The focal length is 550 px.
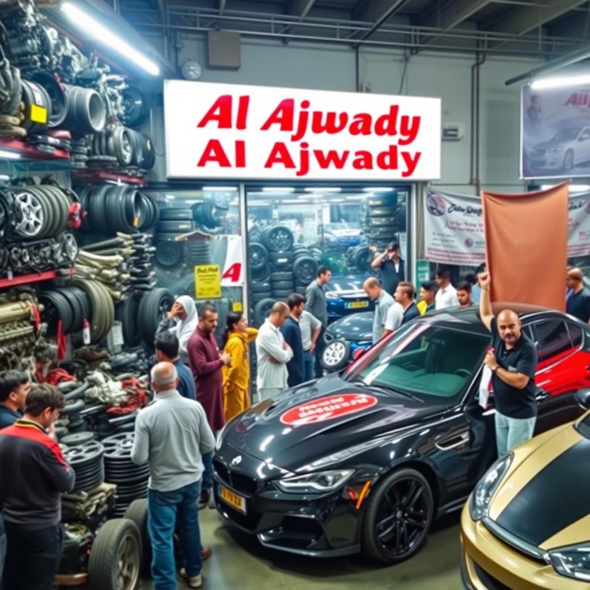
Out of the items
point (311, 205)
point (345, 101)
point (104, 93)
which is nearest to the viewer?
point (104, 93)

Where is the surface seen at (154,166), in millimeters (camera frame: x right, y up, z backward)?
(-1913, 1749, -7461)

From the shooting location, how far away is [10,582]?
8.45 ft

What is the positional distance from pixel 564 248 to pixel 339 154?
10.2 feet

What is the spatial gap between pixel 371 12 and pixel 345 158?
2.39 m

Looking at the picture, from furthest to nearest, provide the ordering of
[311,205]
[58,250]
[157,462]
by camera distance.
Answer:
1. [311,205]
2. [58,250]
3. [157,462]

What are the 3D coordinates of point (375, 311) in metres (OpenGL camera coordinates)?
(0.95, -0.20, -6.46)

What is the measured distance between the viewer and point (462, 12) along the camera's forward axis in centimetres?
771

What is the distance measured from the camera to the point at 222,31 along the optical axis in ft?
25.1

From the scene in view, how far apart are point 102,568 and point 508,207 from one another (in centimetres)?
524

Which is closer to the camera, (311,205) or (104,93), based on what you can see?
(104,93)

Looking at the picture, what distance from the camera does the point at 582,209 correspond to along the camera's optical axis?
28.9 ft

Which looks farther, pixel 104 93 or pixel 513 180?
pixel 513 180

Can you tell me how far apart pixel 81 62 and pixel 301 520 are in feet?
14.8

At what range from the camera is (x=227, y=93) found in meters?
6.82

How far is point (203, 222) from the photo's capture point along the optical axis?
739cm

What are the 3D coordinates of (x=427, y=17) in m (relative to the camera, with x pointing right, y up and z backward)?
(2.07, 4.34, -8.60)

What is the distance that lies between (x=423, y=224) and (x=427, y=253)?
44 centimetres

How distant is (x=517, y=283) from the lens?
6.03 metres

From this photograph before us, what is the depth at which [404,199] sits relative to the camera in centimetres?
847

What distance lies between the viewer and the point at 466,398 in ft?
12.9

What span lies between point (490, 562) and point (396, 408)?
4.39 feet

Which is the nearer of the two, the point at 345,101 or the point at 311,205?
the point at 345,101
